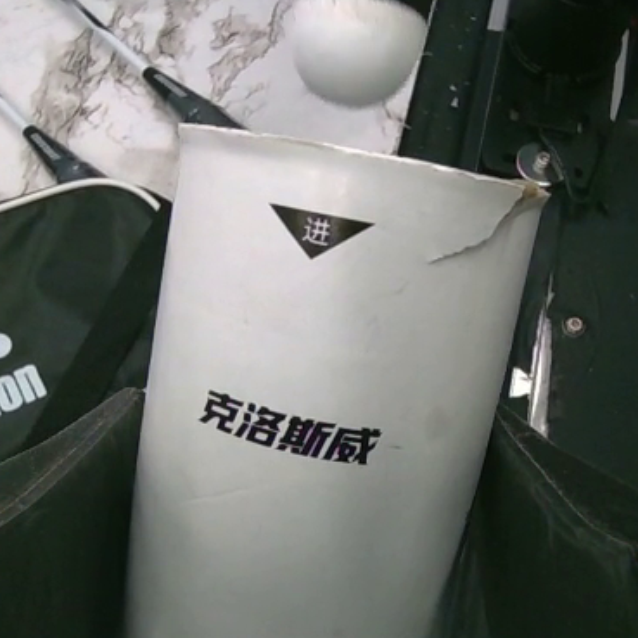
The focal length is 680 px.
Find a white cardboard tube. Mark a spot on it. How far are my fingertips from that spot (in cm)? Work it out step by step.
Where the fingertips would meet: at (309, 410), depth ≈ 14.9 cm
White cardboard tube: at (343, 286), depth ≈ 9.0 cm
Forward = object depth − fingertip depth = 9.0 − 14.9 = -5.9 cm
Right of the fingertips ≈ 0.7 cm
Down from the fingertips ≈ -2.4 cm
Total distance = √(forward² + right² + down²) = √((-5.9)² + 0.7² + (-2.4)²) = 6.4 cm
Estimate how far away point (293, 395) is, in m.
0.092
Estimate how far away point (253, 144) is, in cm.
9.2
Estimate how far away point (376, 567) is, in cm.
9.8
